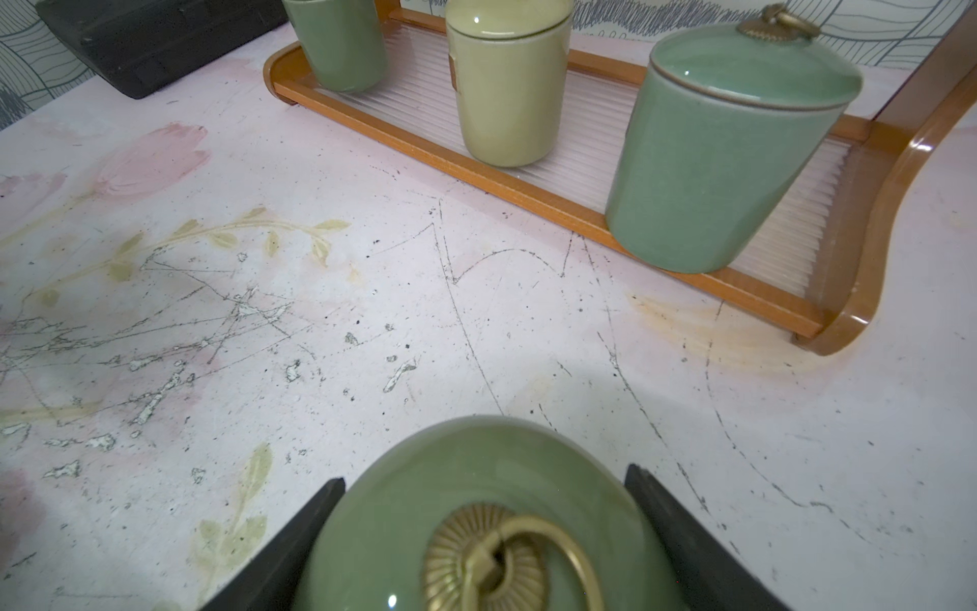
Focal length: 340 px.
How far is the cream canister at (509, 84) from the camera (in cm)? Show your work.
Physical size ≈ 7.4 cm
Edge pixels: (453, 84), (565, 84)
Size in pixels = 565 − 453 = 112 px
Distance = focal length × physical size ÷ size in pixels = 340 × 7.4 ÷ 112 = 22.5 cm
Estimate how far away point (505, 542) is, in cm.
6.1
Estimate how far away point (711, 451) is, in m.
0.167
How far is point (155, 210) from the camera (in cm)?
29.8
